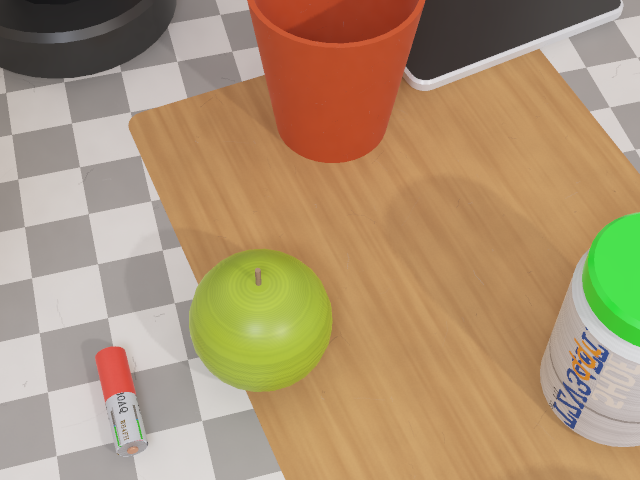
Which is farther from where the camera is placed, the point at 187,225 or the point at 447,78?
the point at 447,78

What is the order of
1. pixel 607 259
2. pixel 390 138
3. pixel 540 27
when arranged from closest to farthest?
1. pixel 607 259
2. pixel 390 138
3. pixel 540 27

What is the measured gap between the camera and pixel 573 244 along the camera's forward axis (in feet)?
1.76

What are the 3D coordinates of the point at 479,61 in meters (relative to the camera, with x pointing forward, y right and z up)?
(0.604, 0.092, 0.103)

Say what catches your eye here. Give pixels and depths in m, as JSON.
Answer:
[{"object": "battery", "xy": [121, 401], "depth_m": 0.466}]

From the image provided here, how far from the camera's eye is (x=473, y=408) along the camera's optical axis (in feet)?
1.58

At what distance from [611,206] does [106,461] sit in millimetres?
288

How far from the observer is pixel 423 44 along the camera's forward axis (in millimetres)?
611

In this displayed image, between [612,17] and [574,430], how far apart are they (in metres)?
0.28

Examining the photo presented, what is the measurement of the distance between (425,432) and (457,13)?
0.895 feet

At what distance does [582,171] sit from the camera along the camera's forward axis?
56.7 centimetres

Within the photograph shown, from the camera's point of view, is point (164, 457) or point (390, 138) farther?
point (390, 138)

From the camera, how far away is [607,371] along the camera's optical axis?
422 mm

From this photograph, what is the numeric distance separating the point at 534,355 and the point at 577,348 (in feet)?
0.23

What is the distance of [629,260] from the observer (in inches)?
16.24

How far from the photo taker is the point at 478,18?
62.5 centimetres

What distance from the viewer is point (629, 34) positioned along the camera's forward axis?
2.070 feet

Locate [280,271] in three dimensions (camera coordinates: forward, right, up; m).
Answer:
(0.455, -0.017, -0.014)
